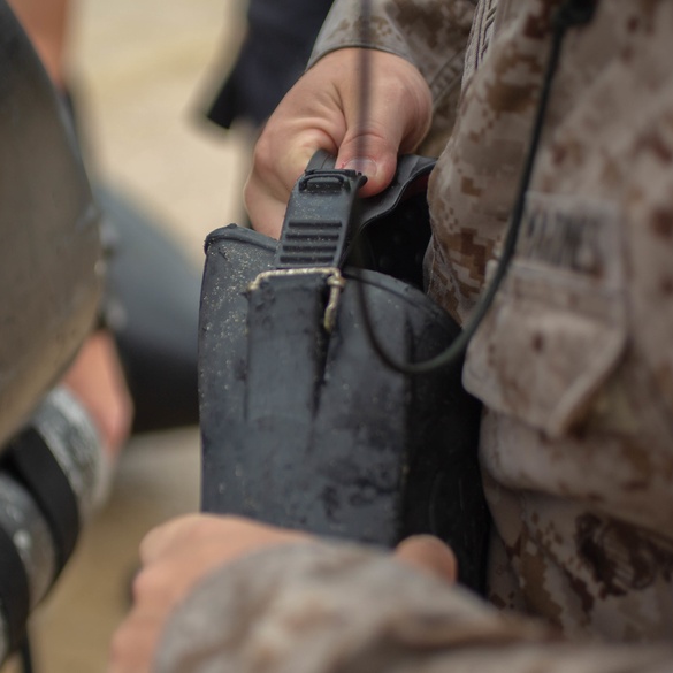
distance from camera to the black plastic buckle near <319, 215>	94.3 cm
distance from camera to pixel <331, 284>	90.2 cm
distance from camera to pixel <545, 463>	84.4 cm
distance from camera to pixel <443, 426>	90.4 cm
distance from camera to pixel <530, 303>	84.0 cm
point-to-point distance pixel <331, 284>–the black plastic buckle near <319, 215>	5.6 cm
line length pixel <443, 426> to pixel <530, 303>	9.6 cm
